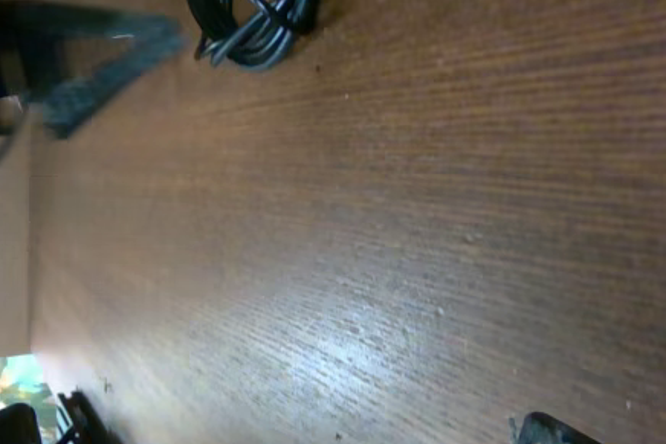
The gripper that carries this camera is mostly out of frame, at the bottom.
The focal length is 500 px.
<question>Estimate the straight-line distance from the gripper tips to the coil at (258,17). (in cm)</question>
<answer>Roughly 16.7 cm.</answer>
